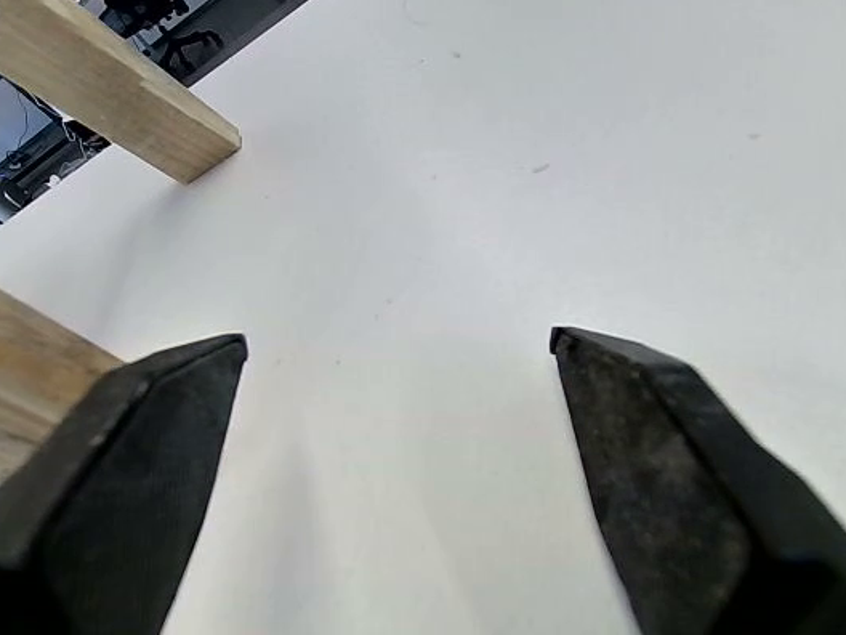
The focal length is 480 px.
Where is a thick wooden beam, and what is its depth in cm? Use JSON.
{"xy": [42, 40], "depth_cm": 21.2}
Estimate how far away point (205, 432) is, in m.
0.084
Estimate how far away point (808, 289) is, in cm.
10.1
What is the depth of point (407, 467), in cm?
11.4
